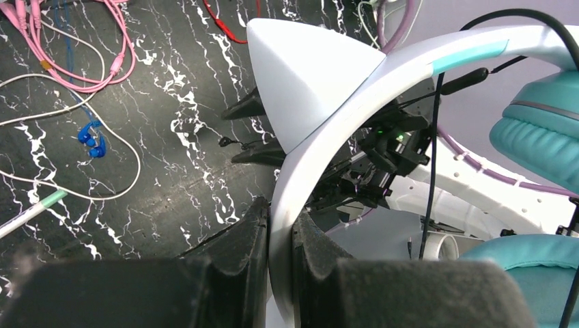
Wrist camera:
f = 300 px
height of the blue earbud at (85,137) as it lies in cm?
I'd say 1.6cm.

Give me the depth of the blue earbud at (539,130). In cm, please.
10.7cm.

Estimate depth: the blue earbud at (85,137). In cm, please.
The camera is 41.8cm from the blue earbud at (85,137).

